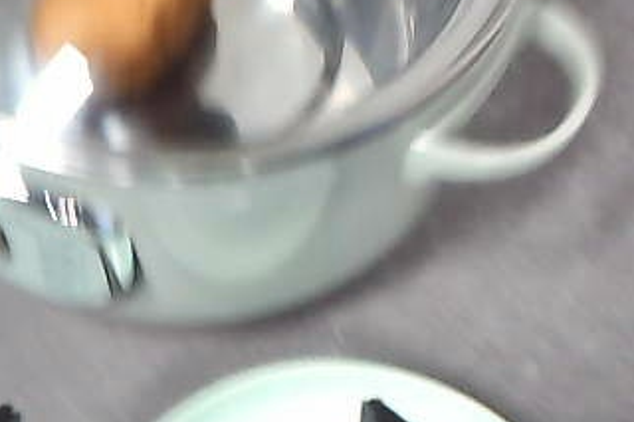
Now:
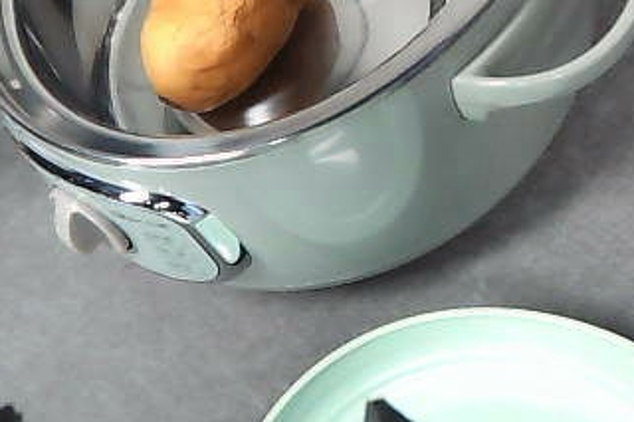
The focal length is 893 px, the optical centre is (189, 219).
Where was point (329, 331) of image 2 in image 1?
[184, 368]
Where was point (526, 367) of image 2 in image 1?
out of view
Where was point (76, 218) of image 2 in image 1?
out of view
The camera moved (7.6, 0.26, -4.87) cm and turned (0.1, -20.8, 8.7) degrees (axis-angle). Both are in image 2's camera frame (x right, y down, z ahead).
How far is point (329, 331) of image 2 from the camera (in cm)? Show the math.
In image 1: (184, 368)
Lens distortion: small
Without the rotation = (184, 368) rotated by (-0.1, 20.8, -8.7) degrees = (547, 353)
Parallax in x = 547 - 329 = 218 px
Pixels from centre = 547 - 189 = 358 px
Depth = (focal length × move right - pixels from centre × move ahead) / parallax = (893 × 7.6 - 358 × (-4.87)) / 218 = (6786.8 - (-1743.46)) / 218 = 8530.26 / 218 = 39.1 cm
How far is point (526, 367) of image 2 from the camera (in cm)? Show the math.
In image 1: out of view, so can't triangulate
Depth by eye ≈ 34.4 cm
